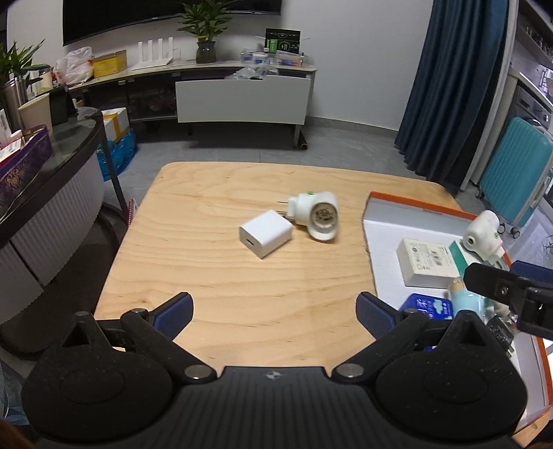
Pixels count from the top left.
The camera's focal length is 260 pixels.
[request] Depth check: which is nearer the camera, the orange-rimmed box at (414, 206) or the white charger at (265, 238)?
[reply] the white charger
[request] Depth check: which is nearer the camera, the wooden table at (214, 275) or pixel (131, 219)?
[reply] the wooden table at (214, 275)
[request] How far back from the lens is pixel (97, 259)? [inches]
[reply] approximately 26.8in
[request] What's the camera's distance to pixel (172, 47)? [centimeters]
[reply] approximately 109.3cm
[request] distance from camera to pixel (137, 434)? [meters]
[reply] approximately 0.035m
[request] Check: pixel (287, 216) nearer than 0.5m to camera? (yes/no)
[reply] yes
